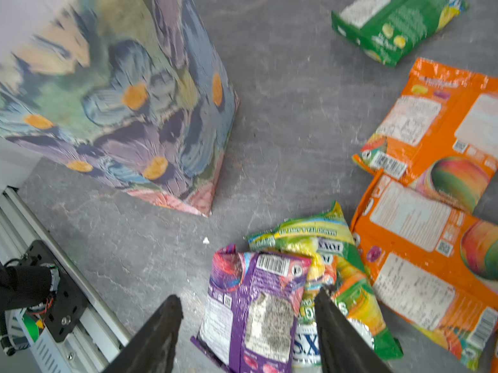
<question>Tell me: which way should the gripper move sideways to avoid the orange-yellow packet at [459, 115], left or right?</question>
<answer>left</answer>
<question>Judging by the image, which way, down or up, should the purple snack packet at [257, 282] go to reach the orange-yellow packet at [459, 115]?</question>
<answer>up</answer>
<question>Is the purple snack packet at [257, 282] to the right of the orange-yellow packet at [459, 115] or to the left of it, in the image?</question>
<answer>left</answer>
